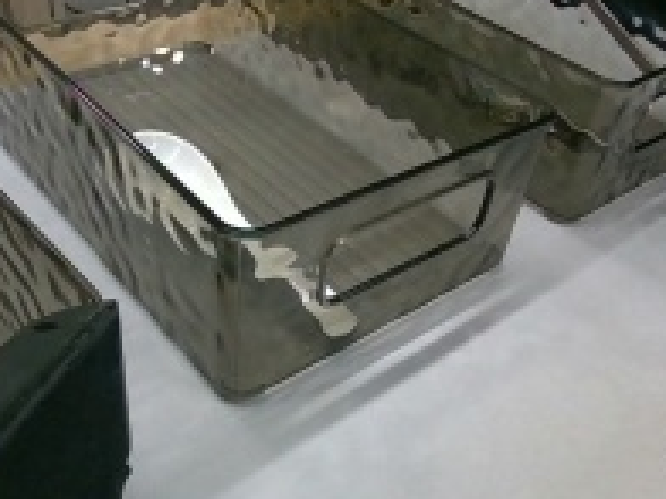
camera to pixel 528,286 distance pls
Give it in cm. Pixel 528,286 sits about 32.3 centimeters away.
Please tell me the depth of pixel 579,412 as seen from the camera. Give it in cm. 27.0 centimeters, roughly.
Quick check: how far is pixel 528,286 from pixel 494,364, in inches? approx 2.1 inches
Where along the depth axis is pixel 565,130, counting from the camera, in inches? 13.5 inches from the camera.
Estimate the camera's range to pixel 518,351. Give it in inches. Estimated at 11.5 inches.
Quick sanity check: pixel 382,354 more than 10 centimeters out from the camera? yes
